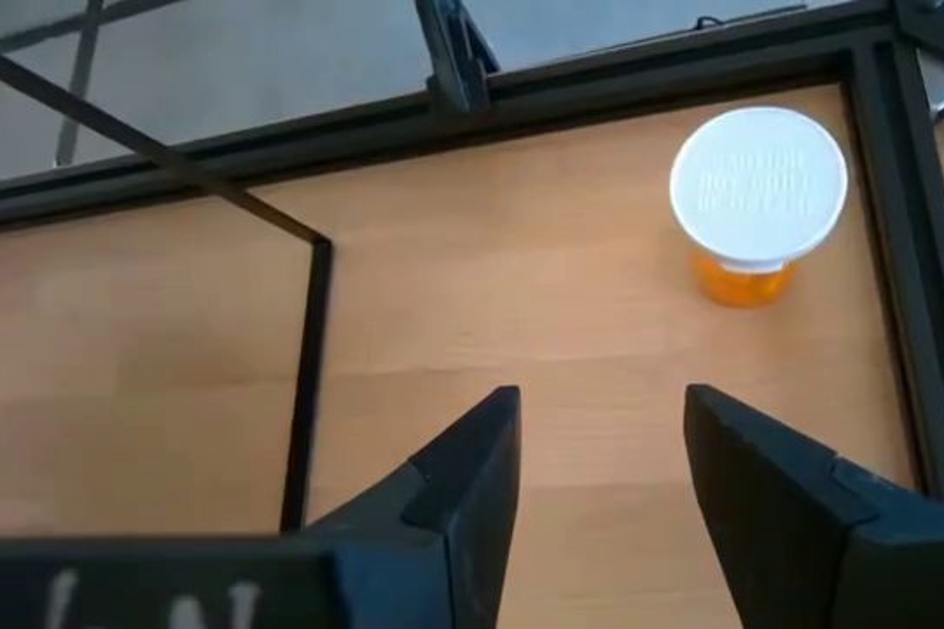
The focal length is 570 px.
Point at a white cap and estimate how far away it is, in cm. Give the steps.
Position in the image: (757, 173)
Opposite edges: (700, 244), (818, 126)
Span in the image = sqrt((818 - 700)^2 + (244 - 126)^2) = 167 px
Physical span: about 4.4 cm
Distance = focal length * physical span / span in the image = 570 * 4.4 / 167 = 15.0 cm
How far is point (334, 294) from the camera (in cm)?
25.6
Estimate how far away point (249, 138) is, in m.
0.269
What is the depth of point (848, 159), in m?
0.210
